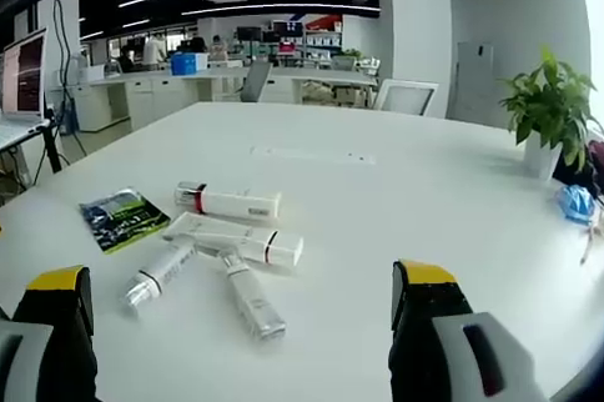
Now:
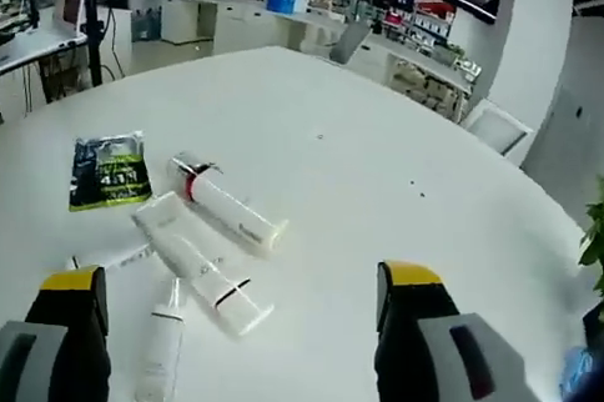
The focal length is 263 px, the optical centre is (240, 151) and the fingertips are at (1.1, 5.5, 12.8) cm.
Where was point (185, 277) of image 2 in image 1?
[231, 253]
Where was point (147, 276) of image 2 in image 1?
[203, 269]
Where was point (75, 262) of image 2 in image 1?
[144, 273]
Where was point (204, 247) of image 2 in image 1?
[232, 232]
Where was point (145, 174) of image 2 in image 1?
[156, 209]
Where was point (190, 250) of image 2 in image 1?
[224, 237]
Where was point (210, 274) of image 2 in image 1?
[248, 242]
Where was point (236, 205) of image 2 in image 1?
[239, 199]
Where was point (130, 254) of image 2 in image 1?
[184, 252]
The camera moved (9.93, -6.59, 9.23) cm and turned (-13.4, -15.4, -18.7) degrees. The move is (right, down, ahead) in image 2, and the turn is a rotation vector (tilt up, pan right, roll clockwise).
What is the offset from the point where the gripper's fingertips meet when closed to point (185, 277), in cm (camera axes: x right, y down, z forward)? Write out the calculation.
In image 1: (231, 253)
Lens distortion: large, but it mostly cancels out here
Without the rotation = (231, 253) rotated by (13.4, 15.4, 18.7) degrees = (279, 192)
Shift in x = 279 - 185 = 94 px
Pixels from centre = 279 - 240 = 39 px
Depth = (focal length · move right - pixels from centre · move ahead) / shift = (263 · 9.93 - 39 · 9.23) / 94 = (2611.59 - 359.97) / 94 = 2251.62 / 94 = 24.0 cm
Right of the camera ≈ -5.6 cm
Down from the camera ≈ 12.8 cm
Offset = (right, down, depth) - fingertips = (-5.6, 12.8, 24.0) - (1.1, 5.5, 12.8) = (-6.7, 7.3, 11.2) cm
Would the fingertips close on that exact spot? no
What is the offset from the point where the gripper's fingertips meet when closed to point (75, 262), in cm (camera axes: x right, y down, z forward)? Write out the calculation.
In image 1: (144, 273)
Lens distortion: too large to triangulate
Depth ≈ 19.8 cm
Right of the camera ≈ -15.7 cm
Down from the camera ≈ 10.6 cm
Offset = (right, down, depth) - fingertips = (-15.7, 10.6, 19.8) - (1.1, 5.5, 12.8) = (-16.8, 5.1, 7.0) cm
Would the fingertips close on that exact spot? no
